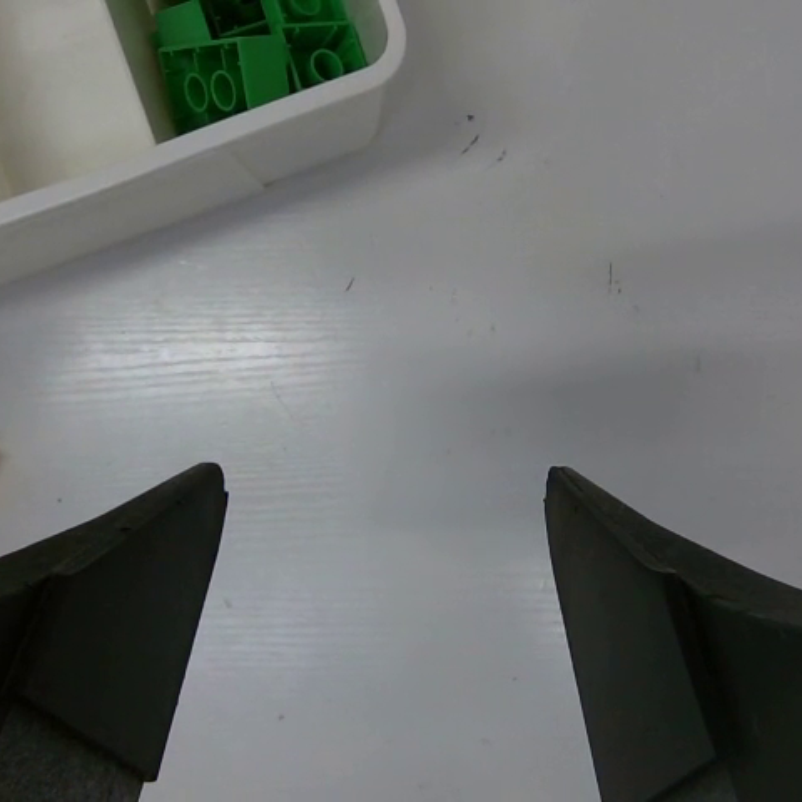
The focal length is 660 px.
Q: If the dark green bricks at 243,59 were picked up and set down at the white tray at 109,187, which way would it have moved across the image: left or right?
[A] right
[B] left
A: B
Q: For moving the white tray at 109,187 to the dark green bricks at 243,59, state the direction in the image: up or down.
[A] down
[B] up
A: B
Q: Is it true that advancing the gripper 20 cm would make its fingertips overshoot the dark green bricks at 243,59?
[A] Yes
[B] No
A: A
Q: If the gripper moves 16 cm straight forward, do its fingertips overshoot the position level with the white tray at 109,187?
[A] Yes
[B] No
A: A
